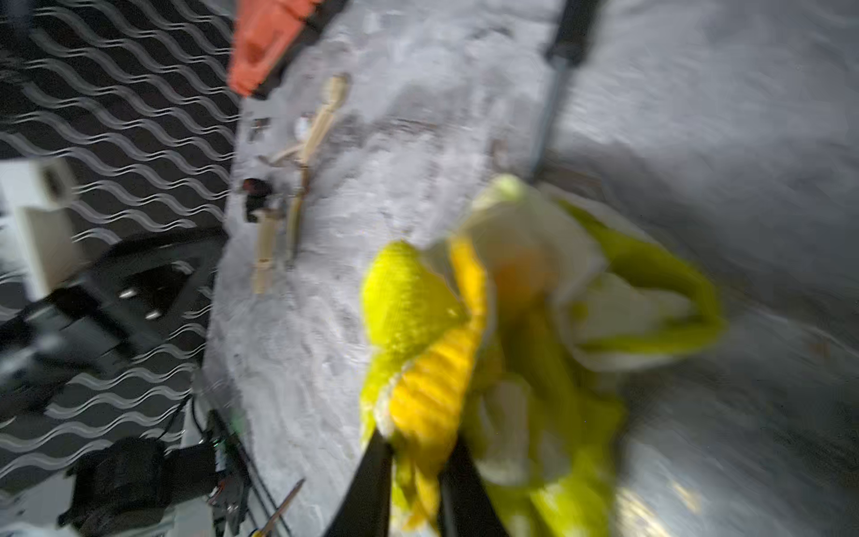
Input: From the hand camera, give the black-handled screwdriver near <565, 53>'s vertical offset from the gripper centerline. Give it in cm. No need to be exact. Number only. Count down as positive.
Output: -11
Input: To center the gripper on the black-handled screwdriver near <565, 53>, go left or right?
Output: right
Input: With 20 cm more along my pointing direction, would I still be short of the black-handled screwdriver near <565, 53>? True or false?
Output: False.
